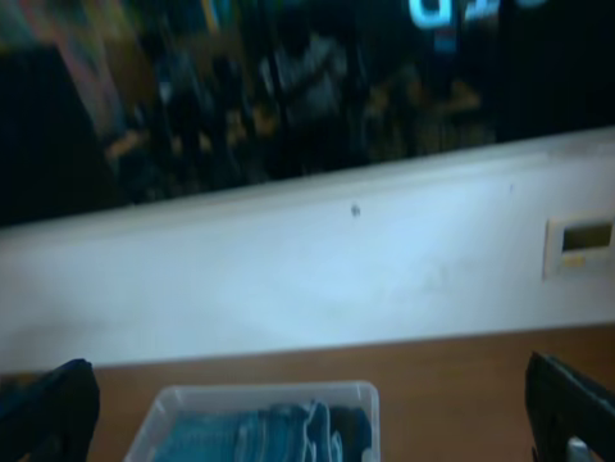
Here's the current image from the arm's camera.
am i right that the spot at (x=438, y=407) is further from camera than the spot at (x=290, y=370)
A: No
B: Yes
A

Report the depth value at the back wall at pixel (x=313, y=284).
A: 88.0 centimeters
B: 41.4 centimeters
A

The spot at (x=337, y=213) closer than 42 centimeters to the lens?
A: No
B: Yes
A

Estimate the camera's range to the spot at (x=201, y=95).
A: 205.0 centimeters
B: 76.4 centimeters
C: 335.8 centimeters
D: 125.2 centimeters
B

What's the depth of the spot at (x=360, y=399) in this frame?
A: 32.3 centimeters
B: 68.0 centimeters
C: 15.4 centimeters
B

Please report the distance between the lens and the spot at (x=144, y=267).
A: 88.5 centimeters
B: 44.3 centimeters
A

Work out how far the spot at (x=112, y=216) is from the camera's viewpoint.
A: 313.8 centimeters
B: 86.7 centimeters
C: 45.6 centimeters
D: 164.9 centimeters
B

